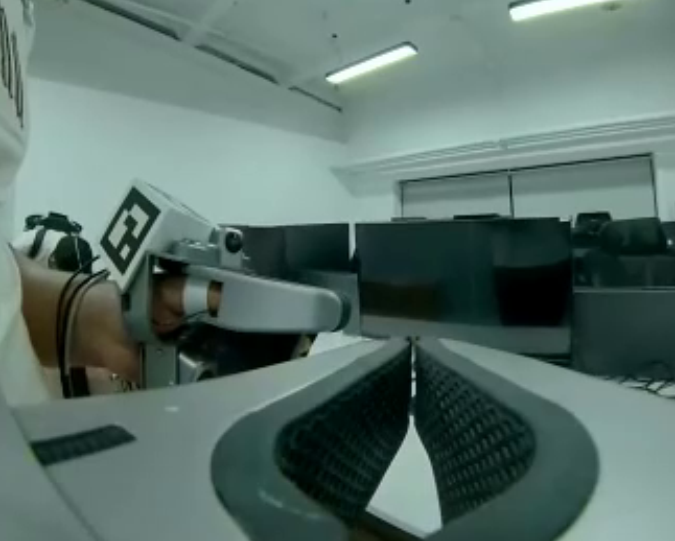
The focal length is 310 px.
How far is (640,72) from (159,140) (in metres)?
5.24

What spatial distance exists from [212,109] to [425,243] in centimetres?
368.7

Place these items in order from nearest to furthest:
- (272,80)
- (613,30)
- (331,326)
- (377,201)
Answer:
1. (331,326)
2. (613,30)
3. (272,80)
4. (377,201)

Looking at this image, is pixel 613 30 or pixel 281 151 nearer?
pixel 613 30

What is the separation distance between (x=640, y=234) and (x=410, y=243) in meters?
1.28

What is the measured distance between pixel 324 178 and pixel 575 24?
3.99 meters

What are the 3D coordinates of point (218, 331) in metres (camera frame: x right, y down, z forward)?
(-0.090, 0.047, 0.247)

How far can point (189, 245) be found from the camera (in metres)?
0.23

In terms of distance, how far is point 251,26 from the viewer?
9.872ft

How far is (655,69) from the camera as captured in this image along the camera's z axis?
1.71 meters

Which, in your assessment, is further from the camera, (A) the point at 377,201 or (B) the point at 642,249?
(A) the point at 377,201

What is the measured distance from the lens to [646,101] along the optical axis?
1887 millimetres

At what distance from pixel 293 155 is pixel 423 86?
6.888 feet

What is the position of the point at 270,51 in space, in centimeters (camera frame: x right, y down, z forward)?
(-101.9, -277.5, 353.8)

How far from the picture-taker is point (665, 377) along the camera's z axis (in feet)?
1.81

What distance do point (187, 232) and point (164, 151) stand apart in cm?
361.1

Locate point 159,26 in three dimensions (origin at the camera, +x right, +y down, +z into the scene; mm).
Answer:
(-2302, -2670, 2928)

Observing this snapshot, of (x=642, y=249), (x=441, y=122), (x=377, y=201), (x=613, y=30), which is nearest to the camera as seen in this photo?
(x=642, y=249)

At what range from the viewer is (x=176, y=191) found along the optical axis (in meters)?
3.28

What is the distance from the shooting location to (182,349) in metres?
0.23

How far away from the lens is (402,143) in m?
4.17

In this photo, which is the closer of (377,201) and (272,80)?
(272,80)

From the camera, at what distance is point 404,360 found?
11.2cm
